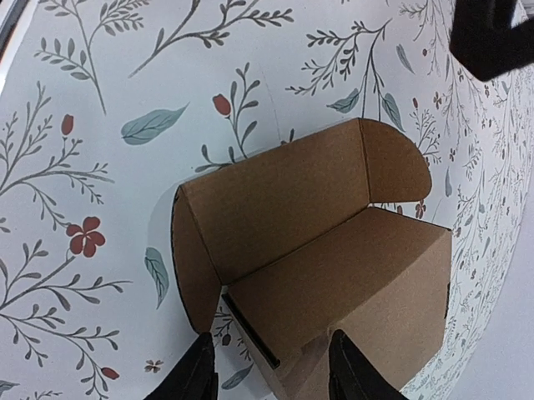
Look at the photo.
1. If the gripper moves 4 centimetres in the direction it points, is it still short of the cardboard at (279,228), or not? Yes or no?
Yes.
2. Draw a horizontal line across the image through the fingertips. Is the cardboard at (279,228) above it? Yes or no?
Yes.
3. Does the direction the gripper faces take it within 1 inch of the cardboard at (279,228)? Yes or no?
Yes.
